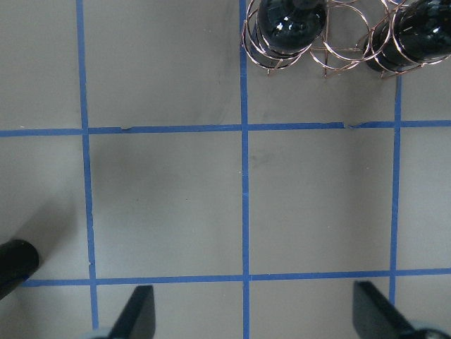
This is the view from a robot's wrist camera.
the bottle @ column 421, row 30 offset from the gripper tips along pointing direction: 20.2 cm
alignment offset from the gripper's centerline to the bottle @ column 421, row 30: Right by 19.5 cm, up by 18.9 cm
